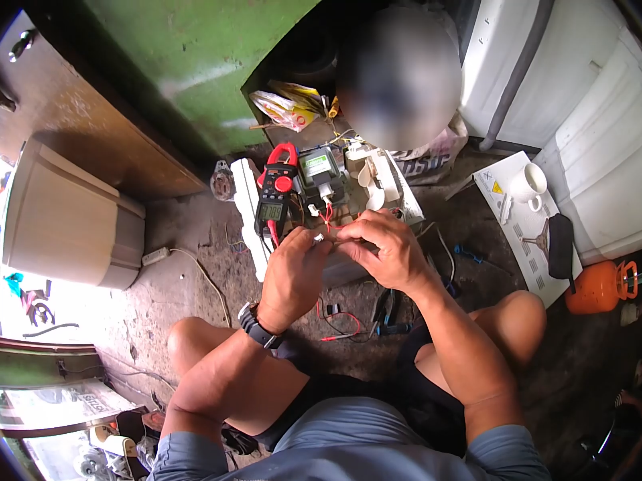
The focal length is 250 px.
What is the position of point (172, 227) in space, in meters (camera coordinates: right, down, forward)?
(-0.671, -0.056, 0.973)

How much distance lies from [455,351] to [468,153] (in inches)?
32.61

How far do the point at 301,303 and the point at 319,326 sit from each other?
0.528 metres

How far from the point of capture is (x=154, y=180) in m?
0.851

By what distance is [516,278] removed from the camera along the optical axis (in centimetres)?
69.8

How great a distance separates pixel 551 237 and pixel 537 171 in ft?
0.638

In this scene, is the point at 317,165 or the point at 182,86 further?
the point at 182,86

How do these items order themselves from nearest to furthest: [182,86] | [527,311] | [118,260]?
1. [527,311]
2. [182,86]
3. [118,260]

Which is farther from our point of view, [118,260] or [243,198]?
[118,260]

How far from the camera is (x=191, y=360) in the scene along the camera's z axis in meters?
0.348

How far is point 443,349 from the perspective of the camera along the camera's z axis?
0.299 meters

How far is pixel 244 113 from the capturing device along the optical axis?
675 mm

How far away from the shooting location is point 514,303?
32.1 centimetres

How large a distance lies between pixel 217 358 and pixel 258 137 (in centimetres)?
73.0

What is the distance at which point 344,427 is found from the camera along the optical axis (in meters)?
0.306

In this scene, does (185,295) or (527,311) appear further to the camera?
(185,295)

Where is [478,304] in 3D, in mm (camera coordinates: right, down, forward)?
(545, 224, 709)

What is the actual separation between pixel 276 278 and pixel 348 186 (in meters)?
0.301

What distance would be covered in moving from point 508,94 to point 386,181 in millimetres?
465

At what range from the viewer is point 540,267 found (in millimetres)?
483

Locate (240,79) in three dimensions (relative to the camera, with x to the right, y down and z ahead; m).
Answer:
(-0.218, -0.429, 0.535)

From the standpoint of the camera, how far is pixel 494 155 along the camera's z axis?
809mm

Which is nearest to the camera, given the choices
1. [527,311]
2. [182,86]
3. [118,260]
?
[527,311]
